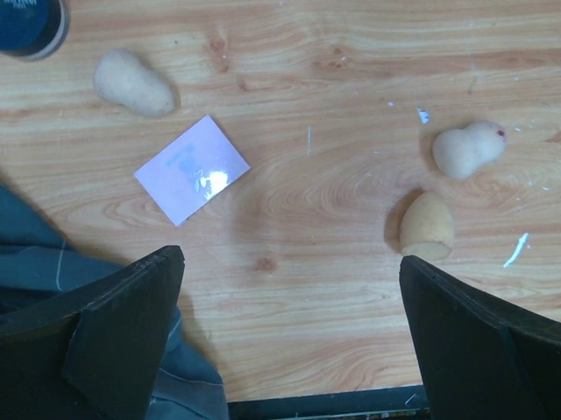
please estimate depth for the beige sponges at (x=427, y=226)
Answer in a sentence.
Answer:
The beige sponges at (x=427, y=226) sits 268 millimetres from the camera.
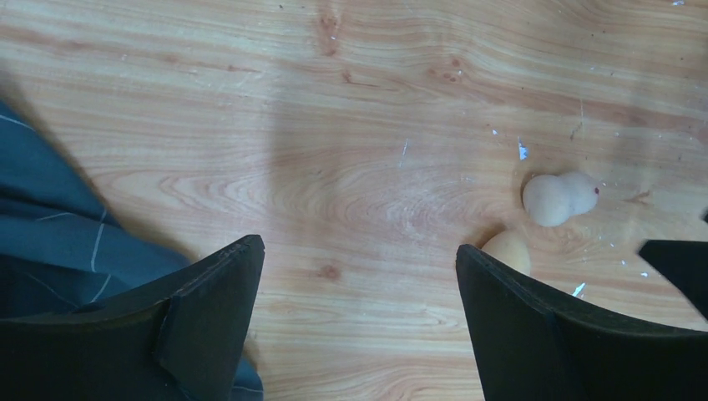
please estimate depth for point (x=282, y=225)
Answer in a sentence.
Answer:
Point (x=282, y=225) sits 260 millimetres from the camera.
